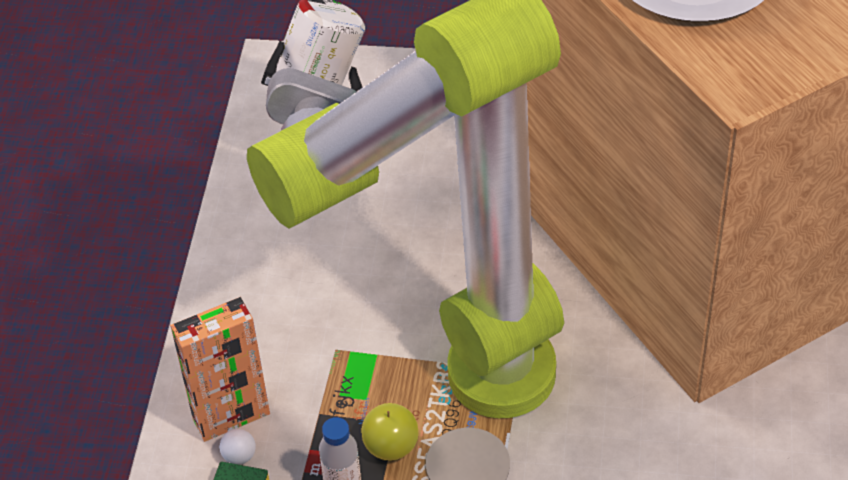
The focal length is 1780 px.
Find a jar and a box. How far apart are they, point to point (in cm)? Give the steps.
Jar: pixel (322, 39), depth ≈ 220.4 cm
Box: pixel (221, 368), depth ≈ 207.9 cm
Offset across the image ≈ 41.3 cm
Depth offset = 220.4 − 207.9 = 12.5 cm
Distance = √(offset across the image² + depth offset²) = √(41.3² + 12.5²) = 43.2 cm
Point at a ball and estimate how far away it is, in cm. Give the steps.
Location: (237, 446)
Opposite edges: (220, 447), (255, 447)
Apparent span = 255 − 220 = 35 px
Physical span ≈ 4.1 cm
Depth = focal length × physical span ÷ apparent span = 1780 × 4.1 ÷ 35 = 208.5 cm
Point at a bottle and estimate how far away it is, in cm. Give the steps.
Location: (338, 452)
Opposite edges: (319, 452), (356, 447)
Apparent span = √((356 − 319)² + (452 − 447)²) = 37 px
Physical span ≈ 4.2 cm
Depth = focal length × physical span ÷ apparent span = 1780 × 4.2 ÷ 37 = 202.1 cm
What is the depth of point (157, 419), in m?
2.190
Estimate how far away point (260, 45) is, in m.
2.614
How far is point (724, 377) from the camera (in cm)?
216.6
